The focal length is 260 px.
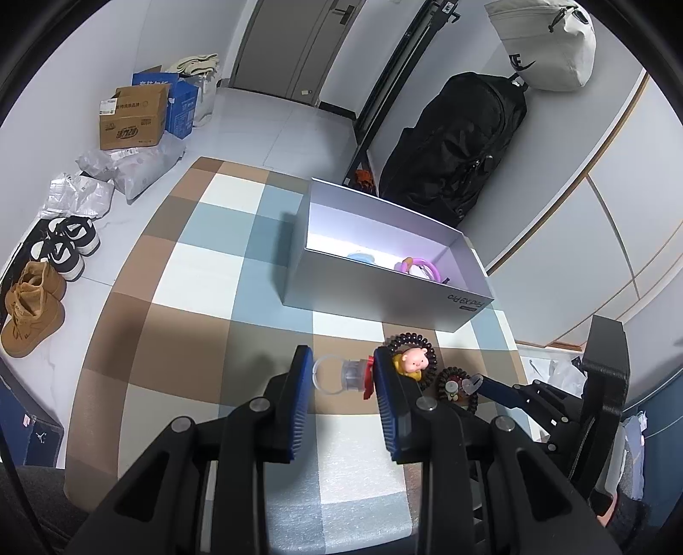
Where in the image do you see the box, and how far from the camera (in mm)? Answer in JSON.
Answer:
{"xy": [384, 294], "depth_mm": 197}

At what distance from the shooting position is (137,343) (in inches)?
5.28

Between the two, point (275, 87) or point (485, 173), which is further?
point (275, 87)

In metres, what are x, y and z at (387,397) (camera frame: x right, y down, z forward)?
(0.016, 0.035, 0.082)

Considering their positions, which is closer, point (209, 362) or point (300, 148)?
point (209, 362)

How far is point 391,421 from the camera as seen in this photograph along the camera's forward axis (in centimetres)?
7.3

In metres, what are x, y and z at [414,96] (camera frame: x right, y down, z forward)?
(0.331, -0.882, 0.920)

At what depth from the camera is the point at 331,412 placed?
165 mm

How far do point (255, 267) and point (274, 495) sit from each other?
172 millimetres

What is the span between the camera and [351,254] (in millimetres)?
249

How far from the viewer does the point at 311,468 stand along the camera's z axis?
0.136 metres

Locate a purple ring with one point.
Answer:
[421, 263]

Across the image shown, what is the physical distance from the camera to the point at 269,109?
5.159 ft

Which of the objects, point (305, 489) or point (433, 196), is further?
point (433, 196)

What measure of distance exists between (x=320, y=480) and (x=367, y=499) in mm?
36

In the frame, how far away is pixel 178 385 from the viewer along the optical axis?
0.133m

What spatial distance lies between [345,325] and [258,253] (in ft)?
0.320

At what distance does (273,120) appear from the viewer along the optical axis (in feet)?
4.797

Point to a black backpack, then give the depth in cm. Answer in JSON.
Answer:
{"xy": [457, 140], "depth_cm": 41.7}

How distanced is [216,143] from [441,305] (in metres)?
1.338
